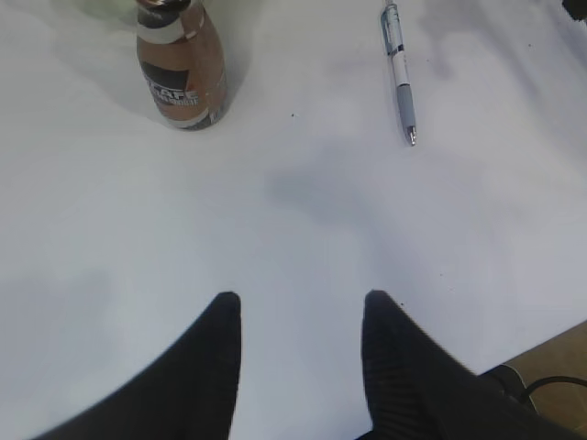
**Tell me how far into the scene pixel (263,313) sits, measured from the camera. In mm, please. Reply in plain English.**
The z-distance from the camera to pixel (263,313) is 338 mm.

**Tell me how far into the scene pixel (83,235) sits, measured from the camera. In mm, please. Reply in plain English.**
The z-distance from the camera to pixel (83,235) is 341 mm.

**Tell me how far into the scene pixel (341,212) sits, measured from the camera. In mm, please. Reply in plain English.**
The z-distance from the camera to pixel (341,212) is 365 mm.

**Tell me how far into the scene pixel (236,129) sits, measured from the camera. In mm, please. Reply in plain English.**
The z-distance from the camera to pixel (236,129) is 377 mm.

